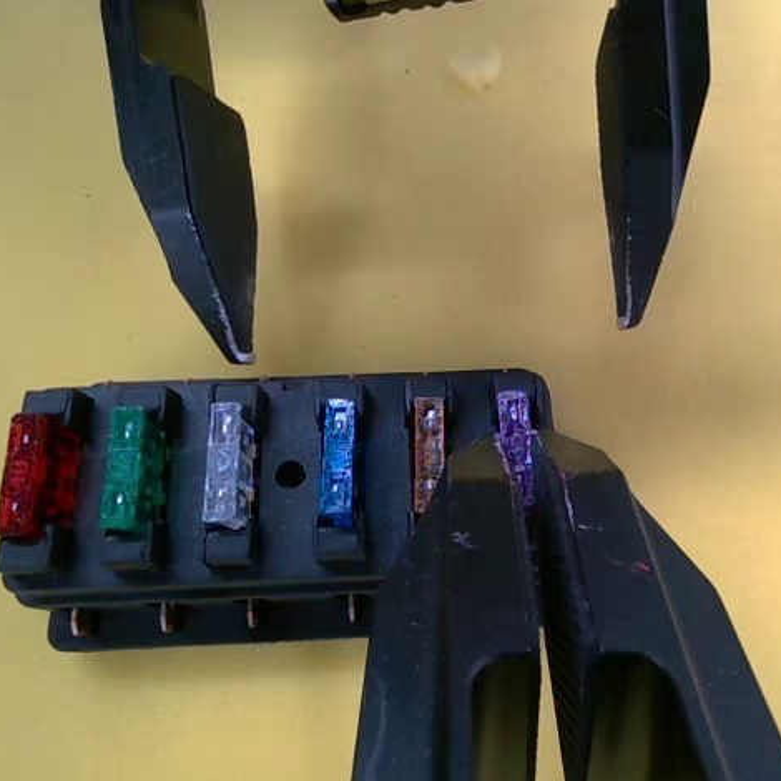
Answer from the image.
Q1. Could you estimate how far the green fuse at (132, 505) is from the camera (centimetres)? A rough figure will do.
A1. approximately 10 centimetres

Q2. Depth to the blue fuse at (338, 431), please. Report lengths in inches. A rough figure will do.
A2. approximately 4 inches

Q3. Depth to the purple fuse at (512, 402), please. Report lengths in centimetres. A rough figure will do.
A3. approximately 11 centimetres

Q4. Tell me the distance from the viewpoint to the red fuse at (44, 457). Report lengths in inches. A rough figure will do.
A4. approximately 4 inches

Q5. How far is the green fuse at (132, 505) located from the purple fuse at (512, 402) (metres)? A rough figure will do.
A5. approximately 0.06 metres

